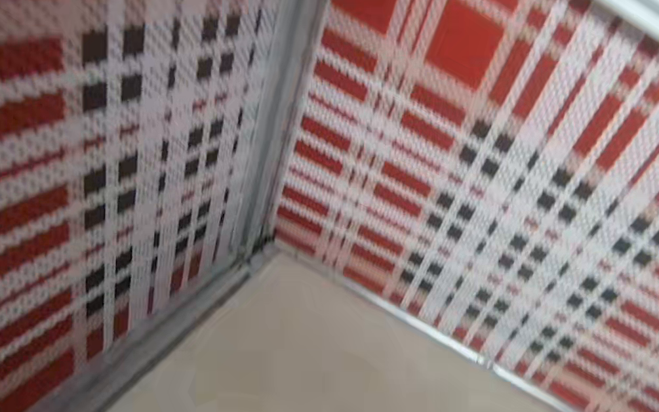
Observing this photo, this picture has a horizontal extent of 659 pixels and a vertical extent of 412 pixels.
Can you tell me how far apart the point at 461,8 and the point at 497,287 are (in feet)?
1.09

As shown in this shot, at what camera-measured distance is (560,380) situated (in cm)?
59.9

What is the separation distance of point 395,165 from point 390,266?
0.491 ft

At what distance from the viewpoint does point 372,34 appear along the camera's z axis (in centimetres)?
51.9

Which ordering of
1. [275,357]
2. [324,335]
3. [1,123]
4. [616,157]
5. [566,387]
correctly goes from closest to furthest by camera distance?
1. [1,123]
2. [616,157]
3. [275,357]
4. [324,335]
5. [566,387]

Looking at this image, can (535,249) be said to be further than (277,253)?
No

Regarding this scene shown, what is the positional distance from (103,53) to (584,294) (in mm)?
545

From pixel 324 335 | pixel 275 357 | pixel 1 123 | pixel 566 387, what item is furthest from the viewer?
pixel 566 387

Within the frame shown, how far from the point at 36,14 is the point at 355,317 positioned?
412 millimetres

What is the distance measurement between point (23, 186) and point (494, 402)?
1.668 ft

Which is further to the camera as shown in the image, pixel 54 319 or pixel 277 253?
pixel 277 253

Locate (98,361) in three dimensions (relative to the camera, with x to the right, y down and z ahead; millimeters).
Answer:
(-225, 152, 524)

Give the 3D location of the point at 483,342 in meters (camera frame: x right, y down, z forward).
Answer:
(0.234, 0.195, 0.634)

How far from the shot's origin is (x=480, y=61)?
0.47m

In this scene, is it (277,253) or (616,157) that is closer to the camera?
(616,157)

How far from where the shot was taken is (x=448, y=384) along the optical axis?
0.55 meters

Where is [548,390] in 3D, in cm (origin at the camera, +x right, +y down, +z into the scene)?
(33.9, 27.0, 61.5)

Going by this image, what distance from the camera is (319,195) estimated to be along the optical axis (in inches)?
25.36

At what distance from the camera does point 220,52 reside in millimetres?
472

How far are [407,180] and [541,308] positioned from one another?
0.832 feet

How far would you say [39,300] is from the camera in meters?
0.42

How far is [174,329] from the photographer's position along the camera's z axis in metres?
0.55

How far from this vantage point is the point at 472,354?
623 mm
